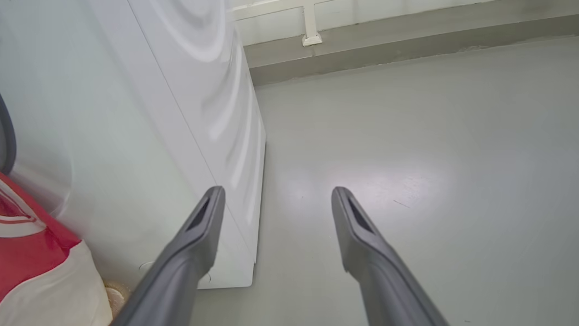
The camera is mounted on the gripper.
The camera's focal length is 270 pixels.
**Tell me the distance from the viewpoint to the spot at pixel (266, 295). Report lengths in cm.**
45.2cm

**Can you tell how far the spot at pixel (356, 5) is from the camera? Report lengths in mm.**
1001mm

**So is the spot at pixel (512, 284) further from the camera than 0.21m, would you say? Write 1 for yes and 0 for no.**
1

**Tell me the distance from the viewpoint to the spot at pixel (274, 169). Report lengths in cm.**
65.5cm

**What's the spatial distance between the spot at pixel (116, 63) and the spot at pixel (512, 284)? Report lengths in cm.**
55.5cm

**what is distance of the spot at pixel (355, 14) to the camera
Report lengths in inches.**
40.3in

